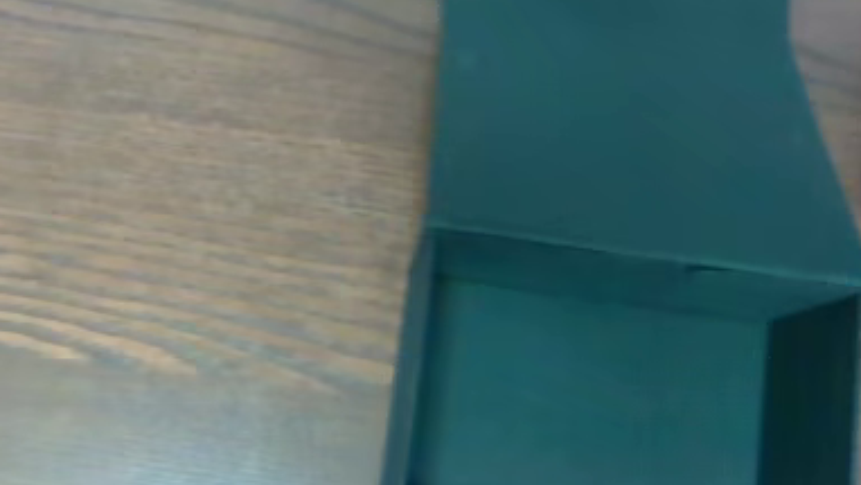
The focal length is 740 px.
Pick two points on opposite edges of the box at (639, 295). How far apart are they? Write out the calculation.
Real span ≈ 20.1 cm
Opposite edges: (413, 267), (860, 324)
Span in pixels = √((860 − 413)² + (324 − 267)²) = 451 px
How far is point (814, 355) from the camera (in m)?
0.348
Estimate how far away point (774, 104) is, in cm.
38.3
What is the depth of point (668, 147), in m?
0.360
